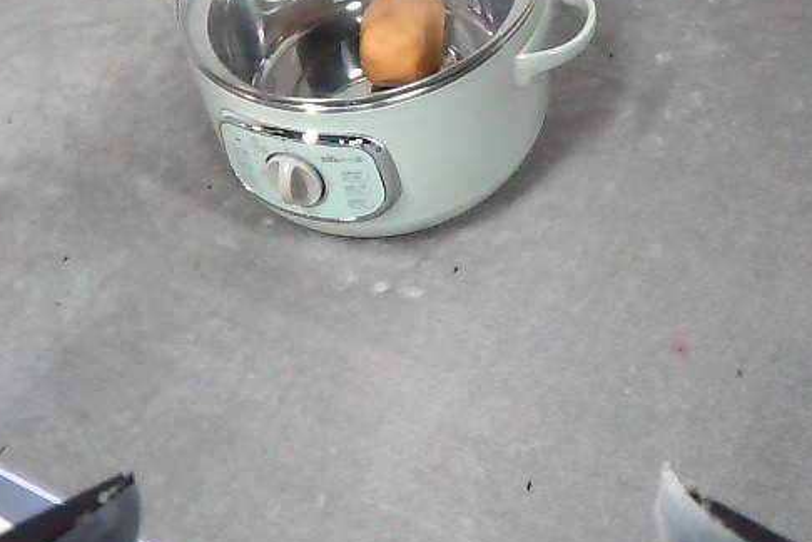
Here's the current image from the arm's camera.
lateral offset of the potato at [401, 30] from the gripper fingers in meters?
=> left 0.007 m
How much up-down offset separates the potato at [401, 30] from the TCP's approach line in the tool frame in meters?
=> up 0.088 m
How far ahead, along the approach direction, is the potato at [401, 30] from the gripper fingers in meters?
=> 0.436 m
